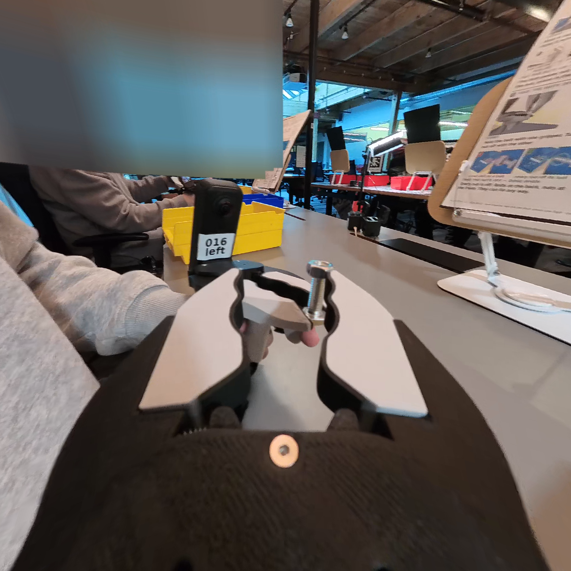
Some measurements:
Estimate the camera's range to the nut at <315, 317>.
I'd estimate 15.9 cm.
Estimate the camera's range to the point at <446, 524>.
I'd estimate 4.1 cm.
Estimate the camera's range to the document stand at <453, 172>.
I'd estimate 41.3 cm.
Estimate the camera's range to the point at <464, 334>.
I'd estimate 33.3 cm.
